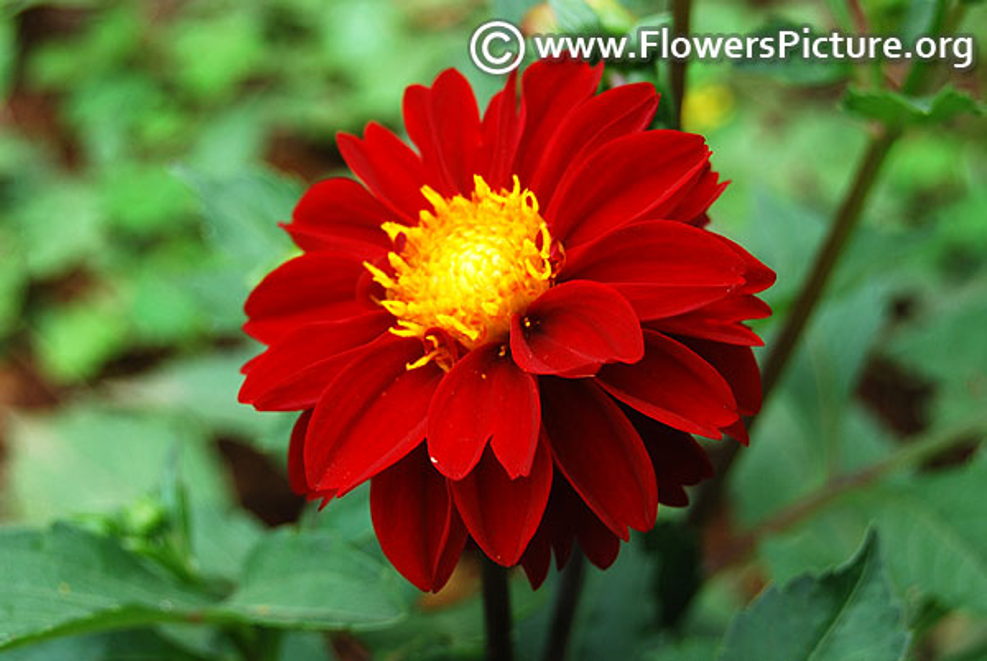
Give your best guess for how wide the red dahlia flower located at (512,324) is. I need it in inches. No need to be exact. 3 in, roughly.
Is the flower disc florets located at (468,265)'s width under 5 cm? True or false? true
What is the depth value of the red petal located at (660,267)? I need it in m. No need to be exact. Roughly 0.20 m.
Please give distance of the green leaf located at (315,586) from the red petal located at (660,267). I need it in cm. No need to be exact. The distance is about 8 cm.
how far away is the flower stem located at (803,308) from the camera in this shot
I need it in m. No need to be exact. 0.27 m or so.
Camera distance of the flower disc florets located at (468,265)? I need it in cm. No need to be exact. 21 cm or so.
